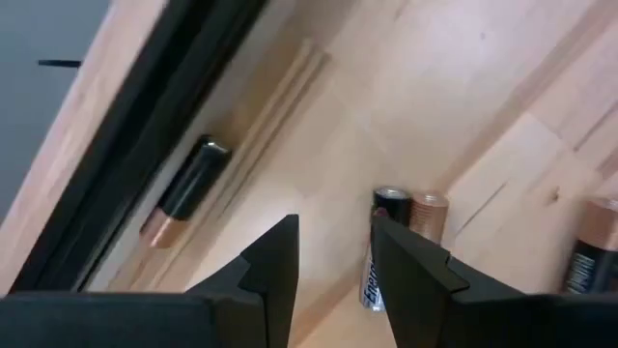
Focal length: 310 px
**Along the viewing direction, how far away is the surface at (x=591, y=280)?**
12.0 cm from the camera.

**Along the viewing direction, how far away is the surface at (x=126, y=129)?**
10.8 cm from the camera.

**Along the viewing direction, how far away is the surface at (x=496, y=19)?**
10.2 cm from the camera.

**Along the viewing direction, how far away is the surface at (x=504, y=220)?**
12.1 cm from the camera.

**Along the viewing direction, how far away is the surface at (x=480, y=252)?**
12.6 cm from the camera.

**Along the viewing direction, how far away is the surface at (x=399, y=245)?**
8.1 cm from the camera.

